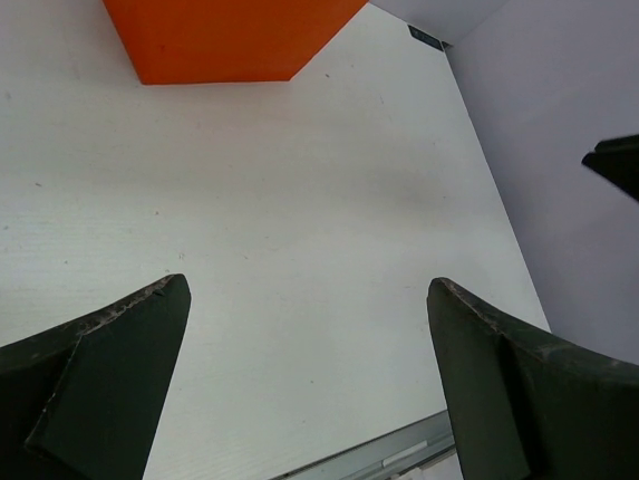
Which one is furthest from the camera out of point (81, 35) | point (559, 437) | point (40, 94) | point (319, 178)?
point (319, 178)

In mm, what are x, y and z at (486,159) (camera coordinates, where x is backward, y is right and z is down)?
(-922, 354, -171)

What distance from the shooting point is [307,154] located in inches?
21.69

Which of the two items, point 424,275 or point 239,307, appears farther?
point 424,275

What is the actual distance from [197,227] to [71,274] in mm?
118

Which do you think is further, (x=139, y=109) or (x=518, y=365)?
(x=139, y=109)

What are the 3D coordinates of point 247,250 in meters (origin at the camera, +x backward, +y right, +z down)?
(-0.444, -0.073, 0.011)

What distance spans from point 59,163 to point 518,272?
0.712m

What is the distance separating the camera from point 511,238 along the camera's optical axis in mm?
805

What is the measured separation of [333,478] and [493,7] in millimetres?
923

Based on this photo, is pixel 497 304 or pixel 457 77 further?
pixel 457 77

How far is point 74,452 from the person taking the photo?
84mm

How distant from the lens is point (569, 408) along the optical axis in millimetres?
64

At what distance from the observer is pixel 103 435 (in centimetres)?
9.5

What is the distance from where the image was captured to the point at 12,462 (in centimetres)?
6.9

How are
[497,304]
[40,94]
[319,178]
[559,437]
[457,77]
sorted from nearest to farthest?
1. [559,437]
2. [40,94]
3. [319,178]
4. [497,304]
5. [457,77]

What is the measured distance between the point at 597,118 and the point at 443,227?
36.8cm

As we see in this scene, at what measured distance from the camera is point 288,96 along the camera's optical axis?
570 millimetres

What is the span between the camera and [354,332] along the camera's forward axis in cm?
49.0

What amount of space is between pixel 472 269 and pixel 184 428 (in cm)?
49.4

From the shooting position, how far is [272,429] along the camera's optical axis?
1.284ft

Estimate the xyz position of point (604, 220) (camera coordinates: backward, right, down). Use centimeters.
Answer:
(-75.6, 49.9, -3.4)

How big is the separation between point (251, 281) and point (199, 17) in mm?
247
